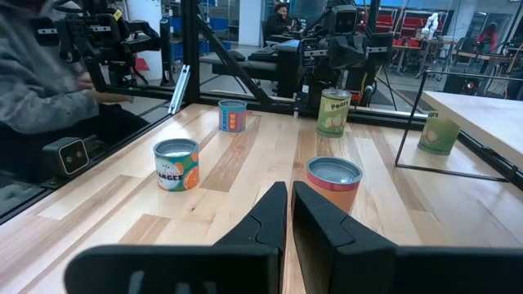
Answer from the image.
In a horizontally flipped copy of this photo, which side of the small can at x=169, y=150 would the lid at x=333, y=170 be on: left or right? Answer: Left.
If this photo were printed on clear film and viewed from the front, would the small can at x=169, y=150 be on the right or left of the lid at x=333, y=170? Answer: Left.
